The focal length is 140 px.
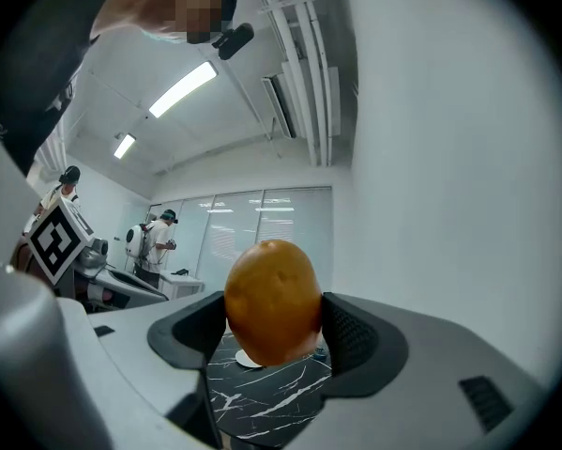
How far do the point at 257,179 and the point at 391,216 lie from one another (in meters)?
2.132

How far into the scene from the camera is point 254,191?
2.359m

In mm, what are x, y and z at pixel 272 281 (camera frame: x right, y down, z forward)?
(-4, 29, 69)

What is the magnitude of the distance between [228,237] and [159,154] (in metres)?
3.170

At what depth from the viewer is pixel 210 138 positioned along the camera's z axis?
249.7 cm

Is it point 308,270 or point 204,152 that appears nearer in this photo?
point 308,270

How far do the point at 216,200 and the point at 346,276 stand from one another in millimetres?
2527

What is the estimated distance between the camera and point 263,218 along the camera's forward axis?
2.149 metres

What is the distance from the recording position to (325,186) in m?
1.978

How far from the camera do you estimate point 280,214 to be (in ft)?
6.828

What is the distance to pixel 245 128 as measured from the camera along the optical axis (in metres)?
2.254

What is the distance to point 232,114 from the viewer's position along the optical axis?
6.412ft

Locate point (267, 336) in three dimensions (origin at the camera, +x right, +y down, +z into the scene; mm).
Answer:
(-7, 60, 64)

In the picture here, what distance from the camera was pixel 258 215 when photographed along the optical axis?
7.171 ft

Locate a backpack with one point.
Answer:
(135,240)

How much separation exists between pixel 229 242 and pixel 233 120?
6.966 ft

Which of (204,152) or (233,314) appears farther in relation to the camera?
(204,152)

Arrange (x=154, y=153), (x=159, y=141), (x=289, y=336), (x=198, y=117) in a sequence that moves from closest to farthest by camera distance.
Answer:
(x=289, y=336)
(x=198, y=117)
(x=159, y=141)
(x=154, y=153)
